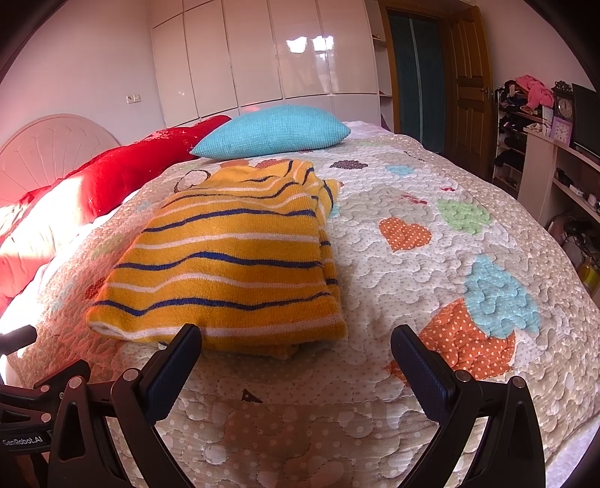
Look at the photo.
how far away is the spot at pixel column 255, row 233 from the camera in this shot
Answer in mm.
The spot at pixel column 255, row 233 has a depth from the camera of 172 millimeters.
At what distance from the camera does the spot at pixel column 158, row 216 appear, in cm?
Along the camera's viewing axis, the spot at pixel column 158, row 216 is 20.7 centimeters out.
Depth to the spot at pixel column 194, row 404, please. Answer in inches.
From the viewpoint of this photo, the spot at pixel column 194, row 404 is 4.4 inches away.
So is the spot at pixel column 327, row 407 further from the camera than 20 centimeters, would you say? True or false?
False
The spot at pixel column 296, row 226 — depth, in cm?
Measured from the camera, the spot at pixel column 296, row 226 is 17.5 centimeters away.
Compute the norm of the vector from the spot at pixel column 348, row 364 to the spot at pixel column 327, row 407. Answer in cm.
Straight-line distance, the spot at pixel column 348, row 364 to the spot at pixel column 327, row 407: 2.9 centimeters.
